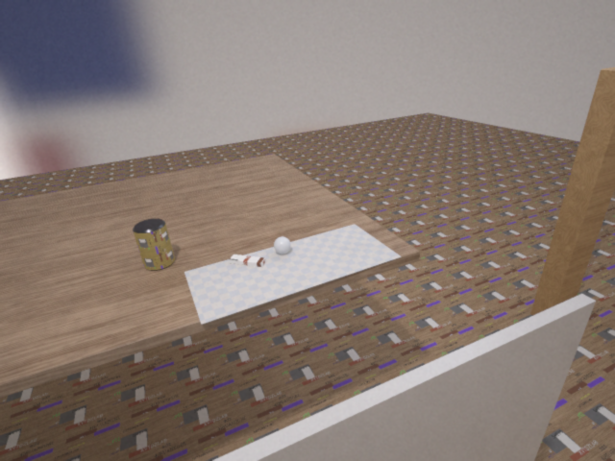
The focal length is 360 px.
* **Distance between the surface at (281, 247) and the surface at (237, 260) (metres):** 0.109
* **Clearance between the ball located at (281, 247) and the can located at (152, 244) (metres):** 0.251
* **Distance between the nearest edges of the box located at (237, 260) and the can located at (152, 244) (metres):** 0.143
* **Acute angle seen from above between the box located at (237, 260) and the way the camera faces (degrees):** 72
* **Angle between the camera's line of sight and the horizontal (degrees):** 27
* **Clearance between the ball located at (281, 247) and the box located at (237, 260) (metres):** 0.035
